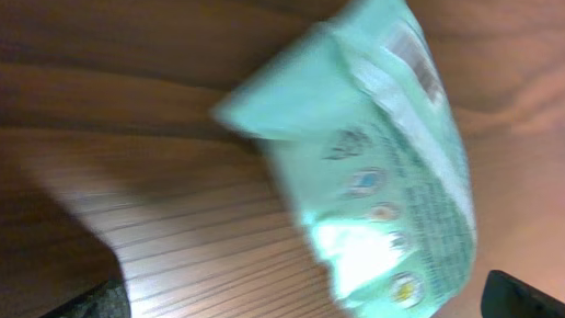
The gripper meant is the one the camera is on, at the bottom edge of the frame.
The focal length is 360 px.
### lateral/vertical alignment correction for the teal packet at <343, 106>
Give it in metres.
0.013 m right and 0.046 m up

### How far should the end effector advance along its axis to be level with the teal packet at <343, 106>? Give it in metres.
roughly 0.033 m

